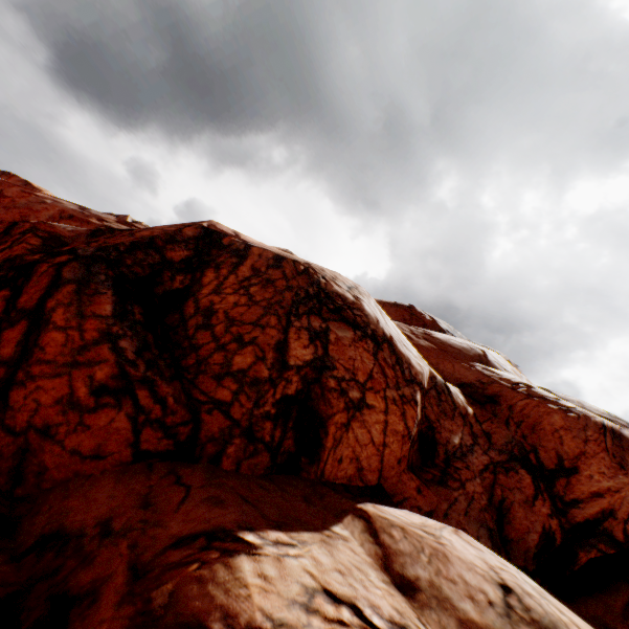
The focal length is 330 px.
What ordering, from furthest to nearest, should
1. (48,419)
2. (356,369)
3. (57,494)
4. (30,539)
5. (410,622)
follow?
(356,369) > (48,419) > (57,494) > (30,539) > (410,622)

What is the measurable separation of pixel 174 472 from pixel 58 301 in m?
4.60

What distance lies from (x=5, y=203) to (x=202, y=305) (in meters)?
7.96

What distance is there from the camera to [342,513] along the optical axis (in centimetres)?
727

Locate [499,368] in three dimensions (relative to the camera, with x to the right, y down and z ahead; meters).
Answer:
(10.73, 3.15, 19.26)

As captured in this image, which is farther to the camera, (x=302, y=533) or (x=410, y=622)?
(x=302, y=533)

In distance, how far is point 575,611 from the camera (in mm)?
7073

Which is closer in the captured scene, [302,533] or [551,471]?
[302,533]

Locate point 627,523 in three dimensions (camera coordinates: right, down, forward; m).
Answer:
(11.19, 7.48, 11.95)

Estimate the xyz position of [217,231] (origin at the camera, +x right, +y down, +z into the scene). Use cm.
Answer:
(-297, -253, 1024)

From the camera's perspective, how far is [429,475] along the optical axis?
37.0ft

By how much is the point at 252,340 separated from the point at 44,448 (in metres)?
4.54

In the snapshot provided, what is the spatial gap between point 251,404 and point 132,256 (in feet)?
17.2

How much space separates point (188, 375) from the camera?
26.3 feet

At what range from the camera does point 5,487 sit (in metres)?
6.54

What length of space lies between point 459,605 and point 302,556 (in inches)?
111

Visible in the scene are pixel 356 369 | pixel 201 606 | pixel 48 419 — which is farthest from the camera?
pixel 356 369

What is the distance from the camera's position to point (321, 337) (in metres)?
8.91

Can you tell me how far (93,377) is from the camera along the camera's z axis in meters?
7.15

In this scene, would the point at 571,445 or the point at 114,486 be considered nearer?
the point at 114,486

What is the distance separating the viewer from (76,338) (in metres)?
7.36

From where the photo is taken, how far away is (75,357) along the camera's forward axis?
7245 millimetres

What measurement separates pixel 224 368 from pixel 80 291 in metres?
3.68
